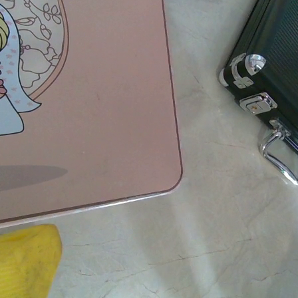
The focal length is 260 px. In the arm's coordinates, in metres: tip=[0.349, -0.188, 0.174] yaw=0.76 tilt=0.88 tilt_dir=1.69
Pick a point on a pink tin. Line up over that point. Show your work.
Pink tin: pixel (78, 92)
Spot straight below the gripper: (79, 214)
Gap right in the image ≈ -0.027 m
Gap up in the image ≈ 0.071 m
Image right, in the arm's axes = (cos(yaw), sin(yaw)) = (cos(0.76), sin(0.76)) = (0.725, 0.689)
Image up, in the arm's axes = (-sin(yaw), cos(yaw)) = (-0.689, 0.725)
Move = gap right × image right + gap up × image up = -0.027 × (0.725, 0.689) + 0.071 × (-0.689, 0.725) = (-0.068, 0.033) m
Target = tip + move = (0.349, -0.188) + (-0.068, 0.033) = (0.281, -0.155) m
Length of the move = √((-0.068)² + 0.033²) = 0.076 m
Lined up already (within 0.02 m)? 0.076 ≥ 0.02, so no
